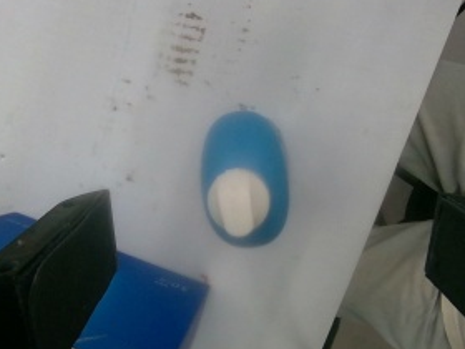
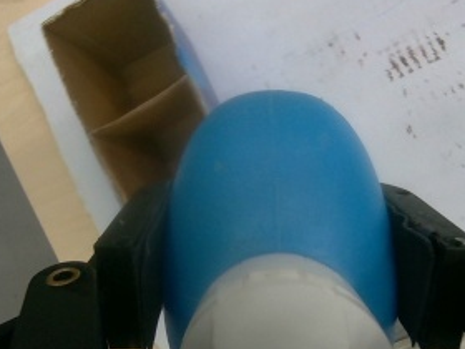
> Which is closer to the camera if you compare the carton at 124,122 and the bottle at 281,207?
the bottle
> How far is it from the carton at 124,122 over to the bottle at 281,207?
10.0 inches
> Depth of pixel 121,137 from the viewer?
13.9 inches
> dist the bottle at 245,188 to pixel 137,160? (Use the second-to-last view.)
9.3 inches
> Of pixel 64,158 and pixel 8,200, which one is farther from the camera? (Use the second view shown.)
pixel 8,200
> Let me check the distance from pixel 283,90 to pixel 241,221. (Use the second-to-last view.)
8.5 inches
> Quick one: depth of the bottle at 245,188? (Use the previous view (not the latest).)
7.1 inches
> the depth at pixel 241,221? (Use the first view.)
7.0 inches
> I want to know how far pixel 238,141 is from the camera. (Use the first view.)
8.2 inches
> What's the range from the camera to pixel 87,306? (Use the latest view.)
2.4 inches
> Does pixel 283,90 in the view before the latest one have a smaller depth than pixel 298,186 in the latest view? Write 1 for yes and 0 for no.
0
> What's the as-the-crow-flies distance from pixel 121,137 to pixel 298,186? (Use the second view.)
11.8 inches
